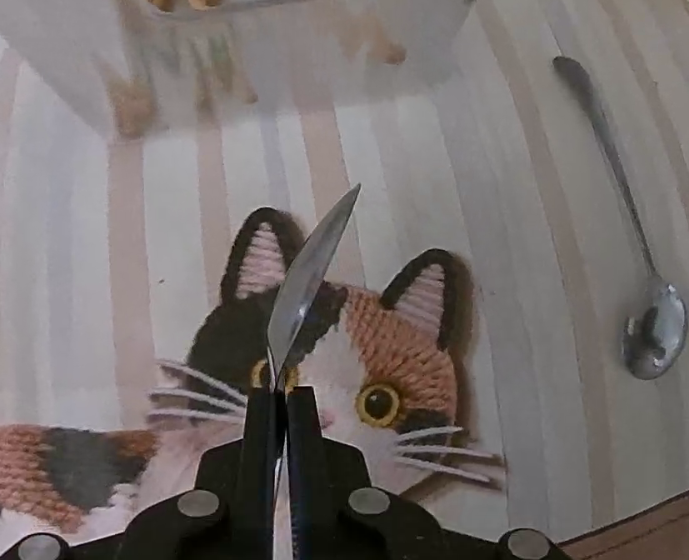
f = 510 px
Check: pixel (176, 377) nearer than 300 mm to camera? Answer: yes
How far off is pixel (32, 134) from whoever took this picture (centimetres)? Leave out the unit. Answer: 18.4
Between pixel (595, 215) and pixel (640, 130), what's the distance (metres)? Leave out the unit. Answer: 0.059
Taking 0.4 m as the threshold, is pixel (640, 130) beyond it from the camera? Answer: no
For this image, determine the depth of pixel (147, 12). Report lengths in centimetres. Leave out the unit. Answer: 11.5
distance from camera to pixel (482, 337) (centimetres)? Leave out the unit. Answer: 18.4
